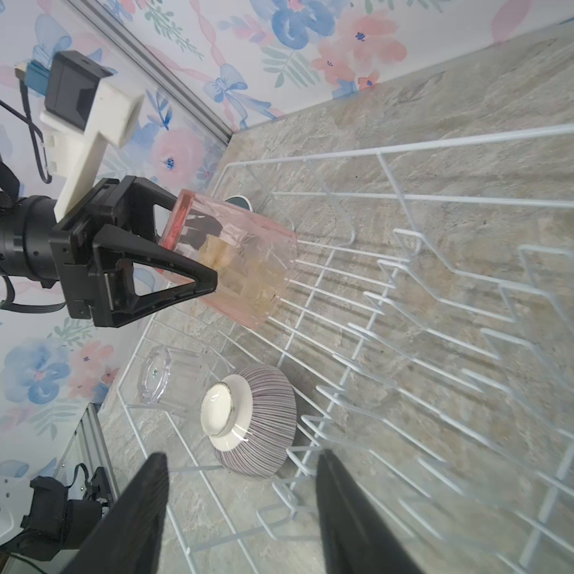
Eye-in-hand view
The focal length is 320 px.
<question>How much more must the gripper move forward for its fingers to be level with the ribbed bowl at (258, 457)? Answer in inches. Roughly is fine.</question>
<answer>5 in.</answer>
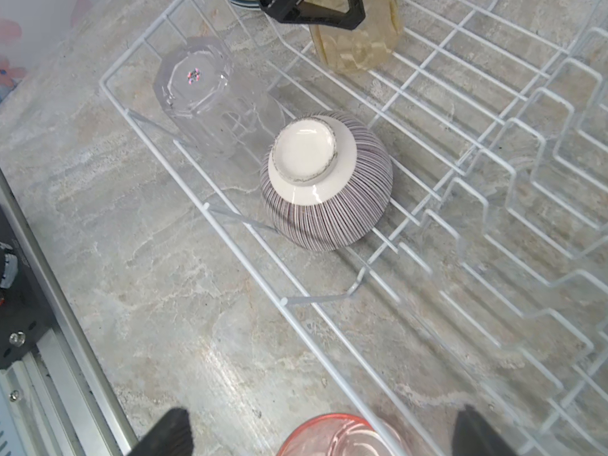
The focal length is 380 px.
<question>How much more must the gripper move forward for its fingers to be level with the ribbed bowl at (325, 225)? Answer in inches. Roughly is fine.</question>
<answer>7 in.</answer>
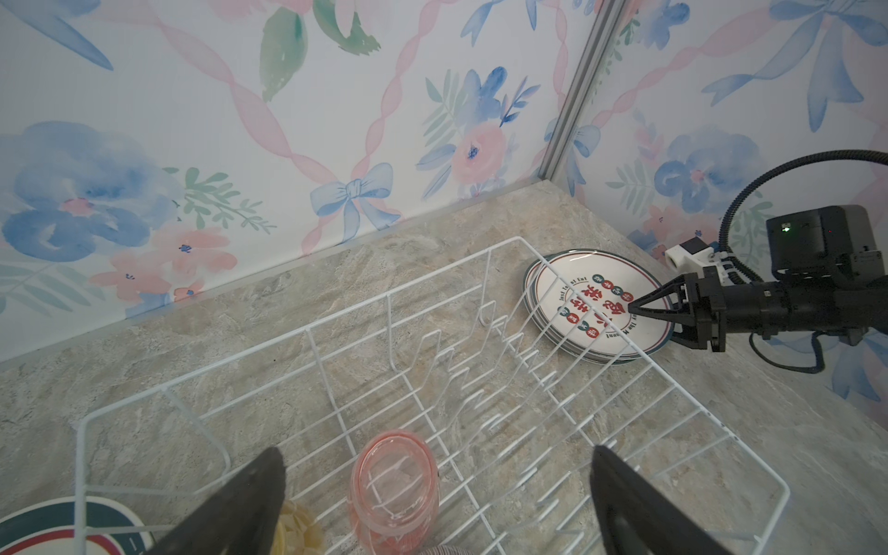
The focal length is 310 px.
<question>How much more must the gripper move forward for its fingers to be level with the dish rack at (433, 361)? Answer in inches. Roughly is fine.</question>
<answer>10 in.</answer>
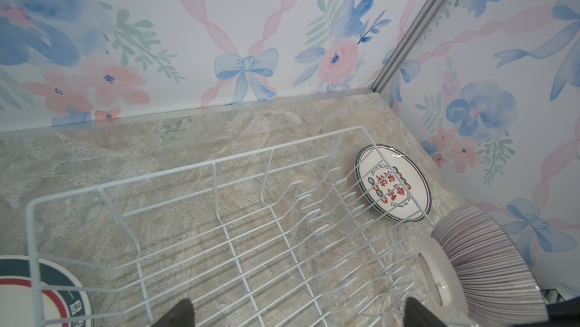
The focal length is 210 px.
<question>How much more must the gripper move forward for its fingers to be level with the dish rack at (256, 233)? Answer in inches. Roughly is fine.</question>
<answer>9 in.</answer>
